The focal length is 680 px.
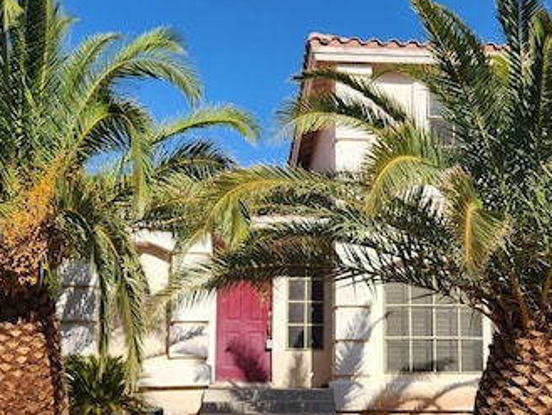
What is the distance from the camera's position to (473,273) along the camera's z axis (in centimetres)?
459

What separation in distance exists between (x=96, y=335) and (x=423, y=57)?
6.82m

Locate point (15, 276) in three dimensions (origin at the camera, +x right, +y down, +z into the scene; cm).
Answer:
(-249, 67, 666)

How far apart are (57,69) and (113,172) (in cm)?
110

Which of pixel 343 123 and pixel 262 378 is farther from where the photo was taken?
pixel 262 378

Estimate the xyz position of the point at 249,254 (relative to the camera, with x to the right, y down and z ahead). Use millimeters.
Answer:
(-274, 494, 7071)

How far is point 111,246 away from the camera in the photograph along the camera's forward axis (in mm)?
6194

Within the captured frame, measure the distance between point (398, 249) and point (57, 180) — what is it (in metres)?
3.26

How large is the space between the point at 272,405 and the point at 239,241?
4150 mm

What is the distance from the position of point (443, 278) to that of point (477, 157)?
1.21 metres

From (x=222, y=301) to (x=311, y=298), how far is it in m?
1.50

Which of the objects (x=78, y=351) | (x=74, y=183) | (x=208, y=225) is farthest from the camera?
(x=78, y=351)

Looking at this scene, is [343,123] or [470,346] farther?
[470,346]

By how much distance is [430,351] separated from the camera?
10.4 meters

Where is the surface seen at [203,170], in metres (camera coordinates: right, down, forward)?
(-0.79, -0.40, 7.71)

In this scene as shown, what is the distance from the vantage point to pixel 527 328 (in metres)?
5.97

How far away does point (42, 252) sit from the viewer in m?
6.60

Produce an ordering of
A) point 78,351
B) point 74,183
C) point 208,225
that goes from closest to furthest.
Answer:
point 208,225 < point 74,183 < point 78,351

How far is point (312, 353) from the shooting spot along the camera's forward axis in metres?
11.2

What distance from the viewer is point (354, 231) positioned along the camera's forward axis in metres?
6.71

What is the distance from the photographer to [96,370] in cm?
925

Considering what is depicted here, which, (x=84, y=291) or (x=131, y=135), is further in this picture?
(x=84, y=291)

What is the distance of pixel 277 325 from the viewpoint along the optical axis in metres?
11.2
